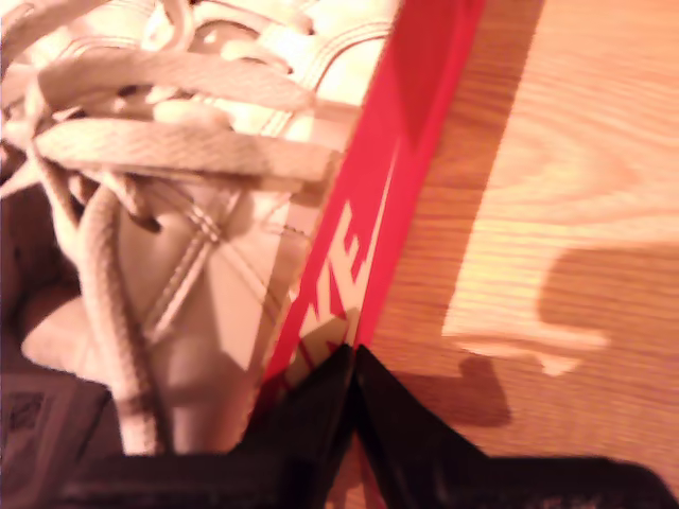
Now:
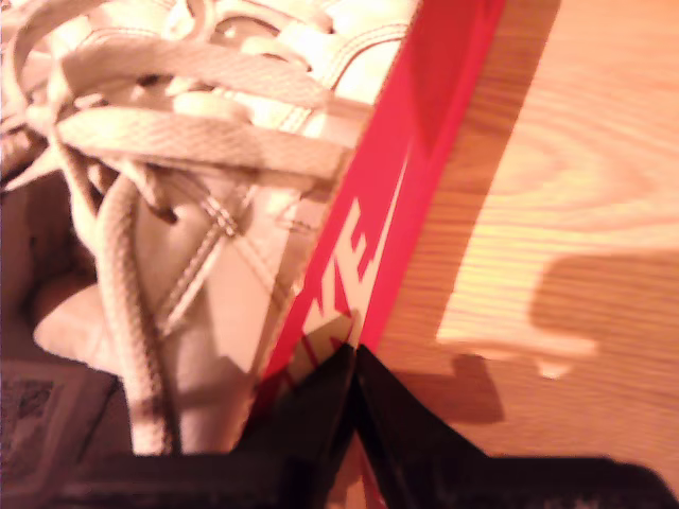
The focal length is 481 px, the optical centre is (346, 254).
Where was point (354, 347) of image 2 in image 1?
on the gripper
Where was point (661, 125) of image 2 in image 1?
[647, 116]
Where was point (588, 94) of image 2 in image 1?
[573, 87]
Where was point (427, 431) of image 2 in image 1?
on the gripper
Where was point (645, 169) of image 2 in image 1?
[630, 160]
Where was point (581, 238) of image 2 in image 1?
[566, 231]
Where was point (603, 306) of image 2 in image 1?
[586, 300]
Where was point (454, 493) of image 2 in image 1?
on the gripper
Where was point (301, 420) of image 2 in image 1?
on the gripper
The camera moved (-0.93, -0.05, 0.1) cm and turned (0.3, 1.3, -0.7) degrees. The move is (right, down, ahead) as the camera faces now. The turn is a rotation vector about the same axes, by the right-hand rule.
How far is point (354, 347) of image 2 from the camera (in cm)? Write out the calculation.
In image 1: it moves with the camera, so can't triangulate
Depth by eye ≈ 13.0 cm
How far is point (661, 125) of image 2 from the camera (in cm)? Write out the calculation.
In image 1: (647, 116)
Lens distortion: small
Without the rotation = (647, 116) rotated by (-0.3, -1.3, 0.7) degrees = (633, 124)
Parallax in x = 633 - 661 = -28 px
Pixels from centre = 633 - 346 = 287 px
Depth = (focal length × move right - pixels from centre × move ahead) / parallax = (481 × (-0.93) - 287 × 0.1) / (-28) = (-447.33 - 28.7) / (-28) = -476.03 / (-28) = 17.0 cm
